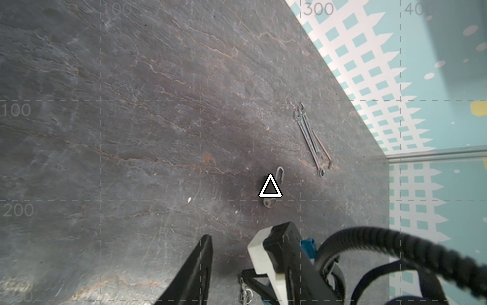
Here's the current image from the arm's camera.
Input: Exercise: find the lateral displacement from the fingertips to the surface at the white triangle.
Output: right 1.9 inches
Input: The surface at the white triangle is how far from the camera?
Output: 12.3 inches
